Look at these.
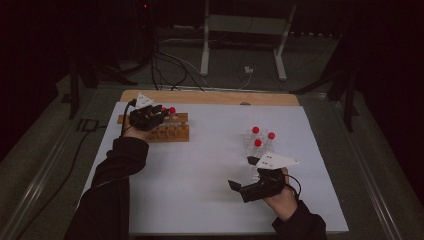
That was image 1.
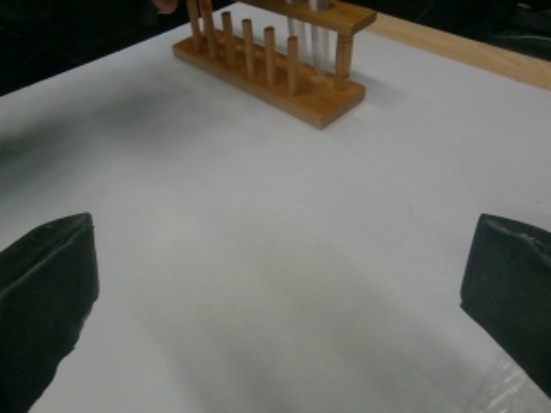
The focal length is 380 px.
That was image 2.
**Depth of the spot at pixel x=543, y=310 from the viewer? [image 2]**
approximately 7.4 centimetres

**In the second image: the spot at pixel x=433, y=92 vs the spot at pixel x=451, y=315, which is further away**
the spot at pixel x=433, y=92

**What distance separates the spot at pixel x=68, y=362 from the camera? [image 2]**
approximately 21.1 centimetres

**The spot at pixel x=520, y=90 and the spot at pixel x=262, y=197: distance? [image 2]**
approximately 28.3 centimetres

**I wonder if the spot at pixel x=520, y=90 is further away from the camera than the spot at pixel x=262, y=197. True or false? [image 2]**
true

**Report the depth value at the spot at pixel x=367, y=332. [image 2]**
approximately 22.4 centimetres

